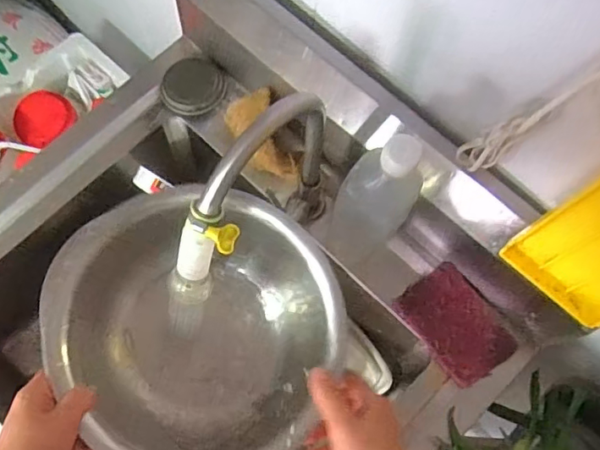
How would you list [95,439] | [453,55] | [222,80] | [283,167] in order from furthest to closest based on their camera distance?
[222,80] > [283,167] > [453,55] > [95,439]

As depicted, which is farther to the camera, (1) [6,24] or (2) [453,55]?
(1) [6,24]

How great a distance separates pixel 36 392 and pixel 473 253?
48.3 centimetres

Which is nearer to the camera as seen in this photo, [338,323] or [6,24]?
[338,323]

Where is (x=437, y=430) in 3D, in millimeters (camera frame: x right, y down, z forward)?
(149, 224, 587)

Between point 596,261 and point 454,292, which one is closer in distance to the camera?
point 596,261

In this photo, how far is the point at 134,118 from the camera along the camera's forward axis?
70.8 cm

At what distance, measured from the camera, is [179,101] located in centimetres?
71.0

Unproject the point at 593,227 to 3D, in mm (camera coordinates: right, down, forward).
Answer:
(218, 4, 433)

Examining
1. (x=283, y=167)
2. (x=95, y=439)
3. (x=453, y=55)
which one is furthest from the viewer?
(x=283, y=167)

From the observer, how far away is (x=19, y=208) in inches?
25.59

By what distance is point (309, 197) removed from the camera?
24.74 inches

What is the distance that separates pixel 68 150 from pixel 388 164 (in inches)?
16.91

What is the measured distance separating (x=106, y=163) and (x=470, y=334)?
1.602ft

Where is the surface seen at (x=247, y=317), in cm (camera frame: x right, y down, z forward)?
(-5.7, 10.1, 58.0)

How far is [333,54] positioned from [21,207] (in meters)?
0.416

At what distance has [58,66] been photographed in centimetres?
107.2

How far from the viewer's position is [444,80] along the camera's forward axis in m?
0.540

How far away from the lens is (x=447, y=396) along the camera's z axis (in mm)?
601

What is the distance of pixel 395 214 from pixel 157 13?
853 mm

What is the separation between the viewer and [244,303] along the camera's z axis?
1.911 feet

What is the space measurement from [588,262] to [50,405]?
0.461 m

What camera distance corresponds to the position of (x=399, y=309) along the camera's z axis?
0.641 meters
